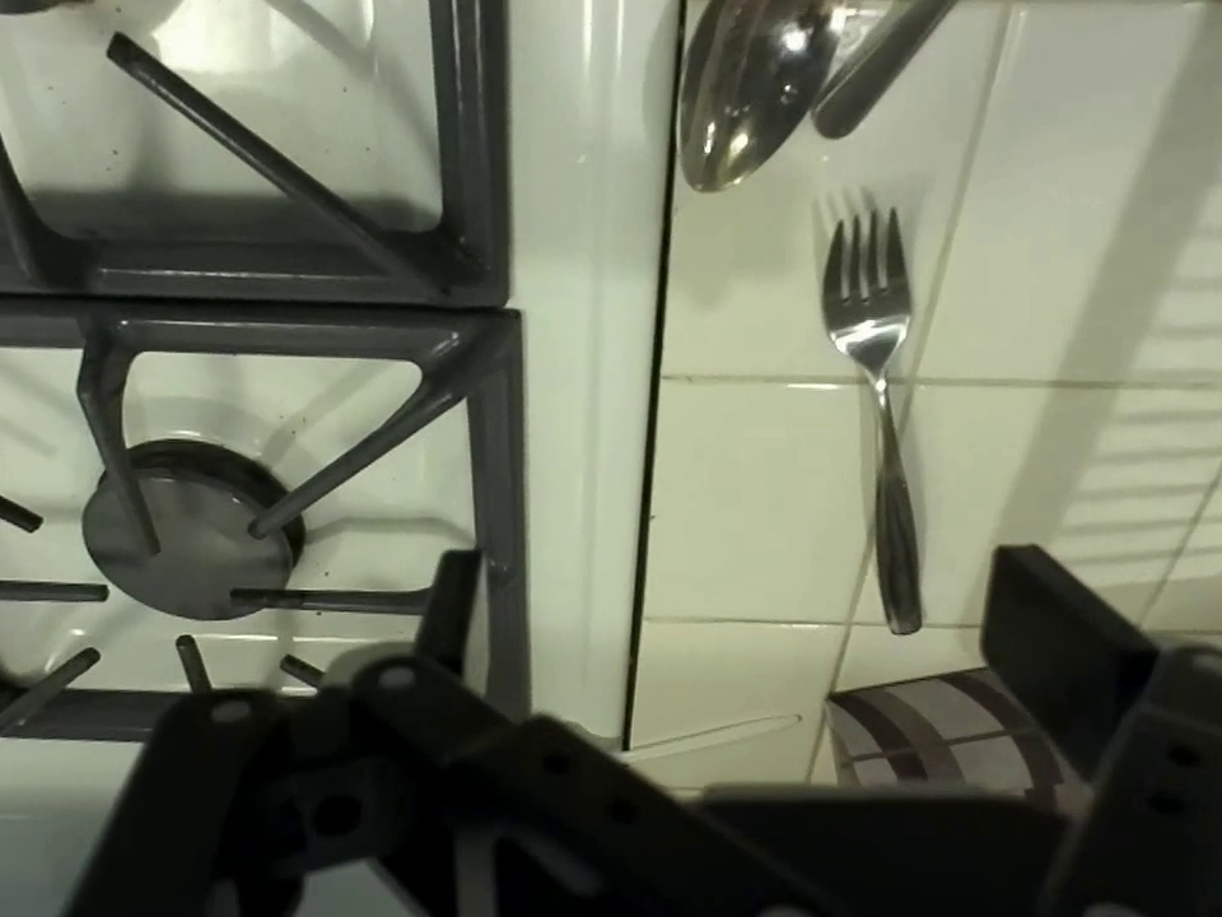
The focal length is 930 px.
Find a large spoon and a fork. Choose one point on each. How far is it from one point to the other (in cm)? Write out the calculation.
Large spoon: at (761, 49), depth ≈ 21.9 cm
Fork: at (863, 288), depth ≈ 27.5 cm
Offset in the image plane ≈ 6.2 cm
Depth offset = 27.5 - 21.9 = 5.6 cm
Straight-line distance = √(offset in the image plane² + depth offset²) = √(6.2² + 5.6²) = 8.4 cm
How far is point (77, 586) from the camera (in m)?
0.373
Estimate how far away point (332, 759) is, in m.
0.110
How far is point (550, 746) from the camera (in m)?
0.094
